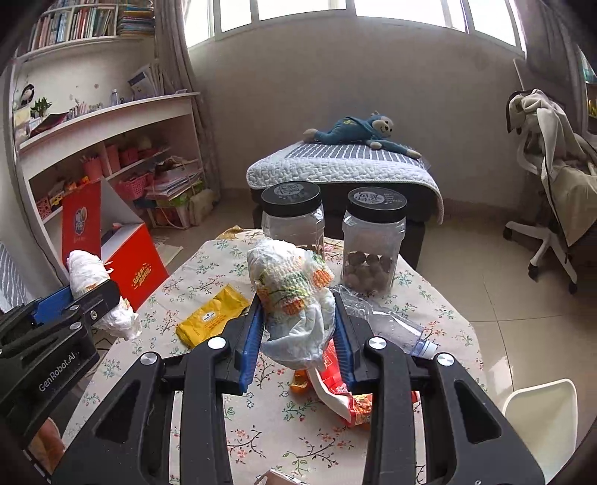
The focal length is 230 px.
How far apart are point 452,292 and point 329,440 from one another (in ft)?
2.25

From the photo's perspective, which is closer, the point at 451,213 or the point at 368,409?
the point at 368,409

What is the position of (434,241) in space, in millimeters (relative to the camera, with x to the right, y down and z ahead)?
(600, -10, 898)

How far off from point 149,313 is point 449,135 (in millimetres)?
1347

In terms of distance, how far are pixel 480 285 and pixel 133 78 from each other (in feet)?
6.57

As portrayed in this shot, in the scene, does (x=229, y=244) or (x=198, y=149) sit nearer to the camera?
(x=229, y=244)

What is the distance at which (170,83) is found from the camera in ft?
3.01

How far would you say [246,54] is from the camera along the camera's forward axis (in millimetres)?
897

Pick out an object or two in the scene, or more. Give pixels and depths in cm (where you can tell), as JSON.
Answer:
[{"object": "yellow packet", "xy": [211, 317], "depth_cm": 34.6}, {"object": "orange peel", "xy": [300, 382], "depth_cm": 25.0}, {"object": "red wrapper", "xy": [340, 388], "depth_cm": 20.8}, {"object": "crushed clear bottle", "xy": [388, 328]}]

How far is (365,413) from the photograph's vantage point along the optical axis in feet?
0.55

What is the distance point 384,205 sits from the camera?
30.3 cm

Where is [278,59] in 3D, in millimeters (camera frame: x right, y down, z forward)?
(-100, -937, 888)

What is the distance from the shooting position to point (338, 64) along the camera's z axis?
0.85 m

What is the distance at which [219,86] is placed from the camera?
1.03 metres

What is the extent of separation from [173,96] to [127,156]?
1.326 ft

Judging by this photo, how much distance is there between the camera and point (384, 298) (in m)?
0.36

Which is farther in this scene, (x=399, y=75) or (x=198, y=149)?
(x=198, y=149)

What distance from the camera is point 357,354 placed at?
7.3cm
